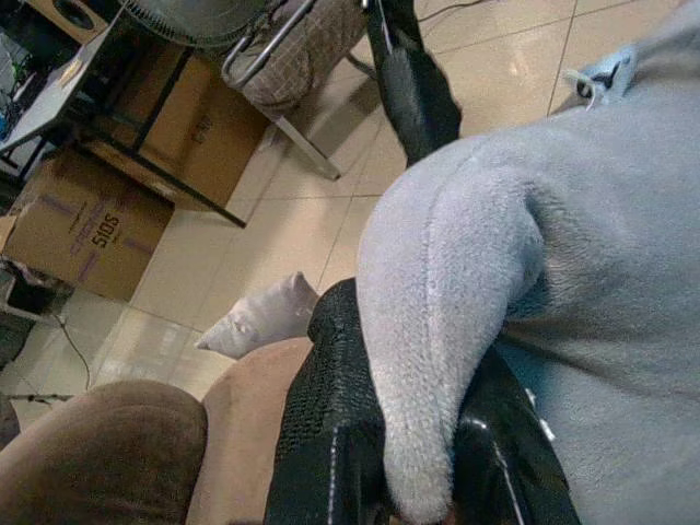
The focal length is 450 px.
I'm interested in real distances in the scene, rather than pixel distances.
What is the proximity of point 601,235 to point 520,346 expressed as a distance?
0.025m

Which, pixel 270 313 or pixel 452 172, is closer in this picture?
pixel 452 172

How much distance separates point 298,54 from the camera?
113.5 centimetres

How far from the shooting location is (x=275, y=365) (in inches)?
31.56

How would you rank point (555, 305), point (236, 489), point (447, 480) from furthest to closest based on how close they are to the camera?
point (236, 489), point (555, 305), point (447, 480)

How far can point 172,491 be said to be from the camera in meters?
0.767

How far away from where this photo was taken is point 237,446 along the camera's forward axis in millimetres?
755

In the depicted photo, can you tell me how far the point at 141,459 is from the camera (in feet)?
2.419

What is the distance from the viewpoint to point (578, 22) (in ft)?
3.728

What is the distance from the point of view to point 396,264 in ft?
0.212

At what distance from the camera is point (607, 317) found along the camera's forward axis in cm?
8.6

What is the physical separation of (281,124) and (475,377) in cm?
124.3

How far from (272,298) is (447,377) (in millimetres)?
850

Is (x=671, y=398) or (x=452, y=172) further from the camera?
(x=671, y=398)

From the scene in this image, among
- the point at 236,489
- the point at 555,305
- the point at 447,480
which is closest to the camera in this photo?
the point at 447,480

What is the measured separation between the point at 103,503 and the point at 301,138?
0.963 m

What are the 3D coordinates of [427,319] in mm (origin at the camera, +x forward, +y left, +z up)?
(61, -10, -8)

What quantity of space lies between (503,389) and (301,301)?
85.1cm

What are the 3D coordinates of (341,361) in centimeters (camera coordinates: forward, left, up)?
(6.4, 0.2, -1.4)

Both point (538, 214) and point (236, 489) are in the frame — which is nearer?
point (538, 214)

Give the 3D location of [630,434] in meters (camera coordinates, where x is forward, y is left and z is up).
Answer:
(0.086, -0.053, -0.033)

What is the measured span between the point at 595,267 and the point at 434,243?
3.6 centimetres

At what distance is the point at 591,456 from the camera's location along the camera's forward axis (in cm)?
8.6
